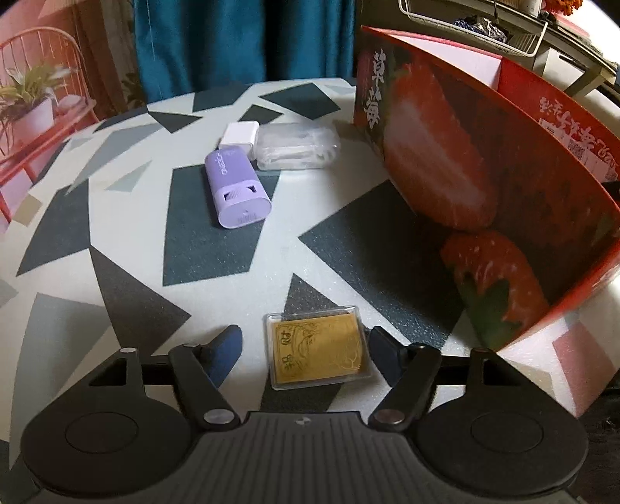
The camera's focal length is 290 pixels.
<question>In this picture, how far from the camera is the spot at pixel <218, 327>?</question>
<answer>17.2 cm</answer>
<question>The white cube at <239, 134>: less than 60 cm from camera? Write 1 for yes and 0 for no.</question>
<answer>1</answer>
<question>Tell me the distance from the viewpoint to the purple case at <235, 190>.</question>
<answer>21.6 cm</answer>
<question>Looking at this photo, is the teal curtain at <240, 43> farther from the camera than the red strawberry box at <484, 186>? Write 1 for yes and 0 for no.</question>
<answer>1</answer>
<question>How far is the spot at pixel <247, 93> from where the picture was taken?</question>
<answer>41.2 cm</answer>
<question>Estimate how far the white cube at <239, 134> lies from the teal curtain at <240, 43> in the physical scene.</question>
<answer>28.2 cm</answer>
<question>What depth does the camera see the spot at pixel <207, 304> at?</question>
<answer>18.2 cm</answer>
